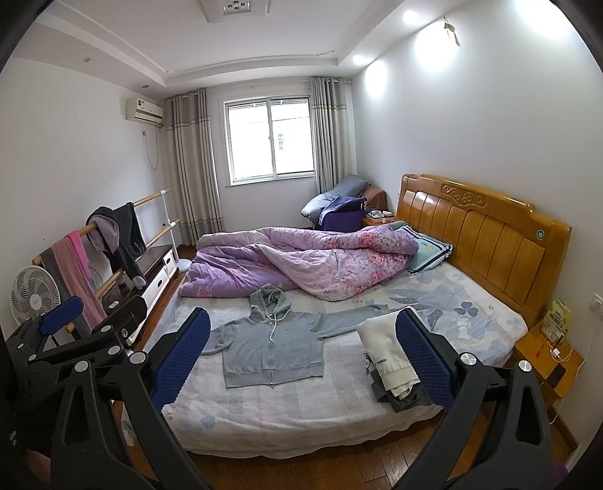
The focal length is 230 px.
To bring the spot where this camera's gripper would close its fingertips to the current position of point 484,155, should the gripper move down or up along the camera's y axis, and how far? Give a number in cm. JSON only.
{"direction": "up", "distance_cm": 64.7}

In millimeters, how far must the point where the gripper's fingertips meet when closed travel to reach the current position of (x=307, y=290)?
1271

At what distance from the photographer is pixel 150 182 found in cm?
270.5

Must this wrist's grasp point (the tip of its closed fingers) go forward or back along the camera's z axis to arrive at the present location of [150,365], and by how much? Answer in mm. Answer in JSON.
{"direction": "back", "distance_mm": 48}

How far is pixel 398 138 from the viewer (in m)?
2.241

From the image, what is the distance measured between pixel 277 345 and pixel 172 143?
3427 millimetres

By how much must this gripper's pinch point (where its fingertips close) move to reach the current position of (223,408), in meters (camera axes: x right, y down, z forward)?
(-0.302, 0.574, 0.544)

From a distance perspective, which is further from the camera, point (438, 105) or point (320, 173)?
point (320, 173)

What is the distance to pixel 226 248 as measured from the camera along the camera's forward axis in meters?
1.749

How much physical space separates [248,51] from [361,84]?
167.6 cm

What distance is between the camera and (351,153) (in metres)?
3.512

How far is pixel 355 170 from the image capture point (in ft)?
11.854

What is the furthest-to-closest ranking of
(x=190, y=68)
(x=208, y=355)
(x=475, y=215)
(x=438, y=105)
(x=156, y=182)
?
1. (x=156, y=182)
2. (x=190, y=68)
3. (x=438, y=105)
4. (x=475, y=215)
5. (x=208, y=355)

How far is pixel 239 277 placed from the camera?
1458 mm

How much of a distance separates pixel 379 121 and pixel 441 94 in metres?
1.271

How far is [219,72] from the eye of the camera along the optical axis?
2.273 m

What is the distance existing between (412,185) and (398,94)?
3.445ft

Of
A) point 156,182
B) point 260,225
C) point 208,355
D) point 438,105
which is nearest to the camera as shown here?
point 208,355

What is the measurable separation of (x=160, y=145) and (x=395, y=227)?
3523mm

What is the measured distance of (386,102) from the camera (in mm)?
2260

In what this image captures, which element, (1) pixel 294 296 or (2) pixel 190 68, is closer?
(1) pixel 294 296

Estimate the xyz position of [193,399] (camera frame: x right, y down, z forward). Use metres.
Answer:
(-0.435, 0.612, 0.690)

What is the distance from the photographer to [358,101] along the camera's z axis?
2976 millimetres

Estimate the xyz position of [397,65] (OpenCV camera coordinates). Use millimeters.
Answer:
(1001, -1924, 1781)

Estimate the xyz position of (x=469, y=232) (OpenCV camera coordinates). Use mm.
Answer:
(1136, -86, 1291)

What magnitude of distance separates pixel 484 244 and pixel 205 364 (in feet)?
5.584

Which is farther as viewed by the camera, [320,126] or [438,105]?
[320,126]
